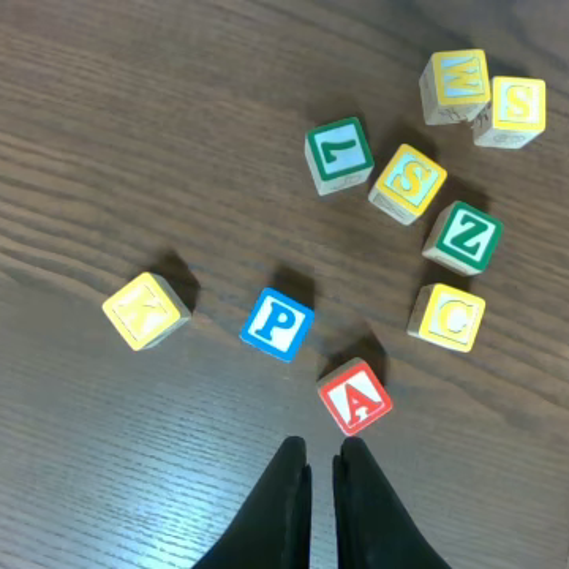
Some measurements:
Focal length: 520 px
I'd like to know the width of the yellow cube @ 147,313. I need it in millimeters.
Close to 34 mm.
